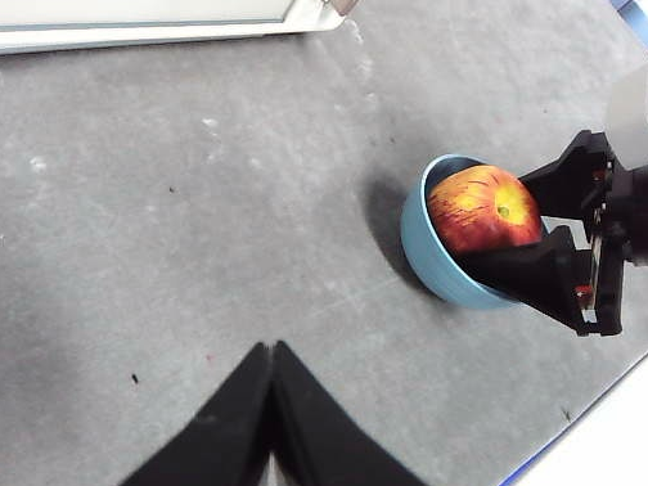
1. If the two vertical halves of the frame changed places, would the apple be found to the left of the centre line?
yes
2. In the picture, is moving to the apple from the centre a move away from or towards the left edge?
away from
